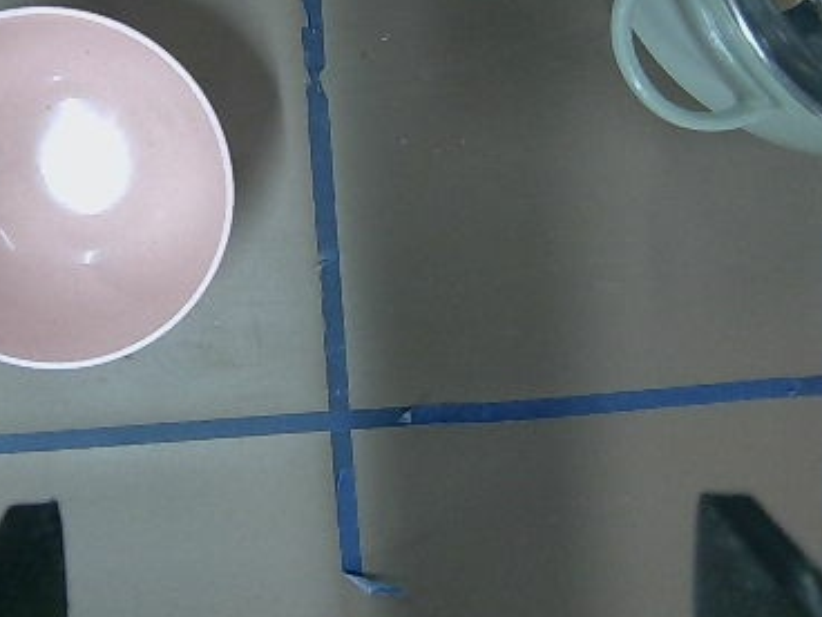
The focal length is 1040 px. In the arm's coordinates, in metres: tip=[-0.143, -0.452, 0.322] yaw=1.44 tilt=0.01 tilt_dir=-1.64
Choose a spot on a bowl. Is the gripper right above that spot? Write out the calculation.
Bowl: pixel (50, 195)
Where the gripper would land: (329, 198)
Gap right in the image ≈ -0.131 m
Gap up in the image ≈ 0.005 m
Image right, in the arm's axes = (cos(yaw), sin(yaw)) = (cos(1.44), sin(1.44)) = (0.130, 0.991)
Image up, in the arm's axes = (-sin(yaw), cos(yaw)) = (-0.991, 0.130)
Move = gap right · image right + gap up · image up = -0.131 · (0.130, 0.991) + 0.005 · (-0.991, 0.130) = (-0.022, -0.129) m
Goal = tip + move = (-0.143, -0.452) + (-0.022, -0.129) = (-0.165, -0.581) m
Distance to move = √((-0.022)² + (-0.129)²) = 0.131 m
Lined up (within 0.02 m)? 0.131 ≥ 0.02, so no
